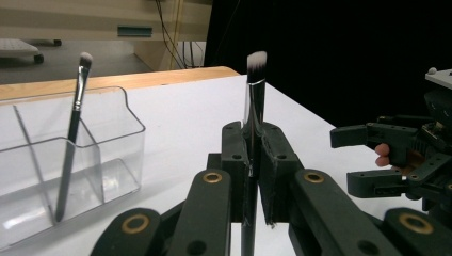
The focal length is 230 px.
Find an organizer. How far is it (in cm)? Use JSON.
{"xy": [35, 116], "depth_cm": 19.5}
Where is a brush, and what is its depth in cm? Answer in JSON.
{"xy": [85, 57], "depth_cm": 20.6}
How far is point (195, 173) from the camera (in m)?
0.302
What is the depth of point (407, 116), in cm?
26.6
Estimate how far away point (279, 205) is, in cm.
8.2
